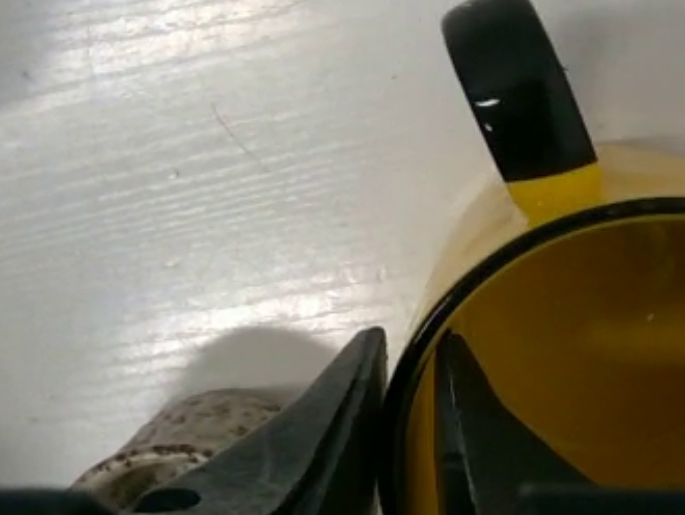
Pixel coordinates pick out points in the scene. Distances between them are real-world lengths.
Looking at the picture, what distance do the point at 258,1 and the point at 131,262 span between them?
7.6cm

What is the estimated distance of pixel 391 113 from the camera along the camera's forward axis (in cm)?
19.9

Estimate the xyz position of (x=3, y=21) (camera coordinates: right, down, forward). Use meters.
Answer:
(-0.083, -0.058, 0.211)

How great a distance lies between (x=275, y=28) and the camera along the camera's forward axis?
19.9 cm

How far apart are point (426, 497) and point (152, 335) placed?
4.40 inches

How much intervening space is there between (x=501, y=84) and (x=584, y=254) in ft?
0.268

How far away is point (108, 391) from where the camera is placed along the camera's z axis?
0.233 metres

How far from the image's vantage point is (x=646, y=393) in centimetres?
18.7

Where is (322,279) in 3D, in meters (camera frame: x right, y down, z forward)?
(-0.005, 0.006, 0.213)

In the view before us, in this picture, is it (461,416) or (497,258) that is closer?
(461,416)

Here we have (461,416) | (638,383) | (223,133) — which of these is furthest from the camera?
(223,133)

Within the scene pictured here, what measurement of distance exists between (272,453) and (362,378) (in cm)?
3.0

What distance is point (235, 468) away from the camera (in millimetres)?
87

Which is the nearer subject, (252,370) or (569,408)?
(569,408)

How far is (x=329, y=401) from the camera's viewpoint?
0.107 metres

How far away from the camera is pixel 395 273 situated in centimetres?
20.9

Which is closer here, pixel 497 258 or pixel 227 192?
pixel 497 258

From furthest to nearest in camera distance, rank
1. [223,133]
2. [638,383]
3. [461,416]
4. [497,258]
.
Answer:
[223,133]
[638,383]
[497,258]
[461,416]

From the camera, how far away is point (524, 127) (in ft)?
0.396

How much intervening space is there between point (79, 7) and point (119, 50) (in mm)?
14

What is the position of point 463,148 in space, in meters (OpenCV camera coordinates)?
(0.030, -0.027, 0.198)

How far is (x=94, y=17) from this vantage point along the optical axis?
20.6 centimetres

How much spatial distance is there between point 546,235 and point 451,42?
33 millimetres
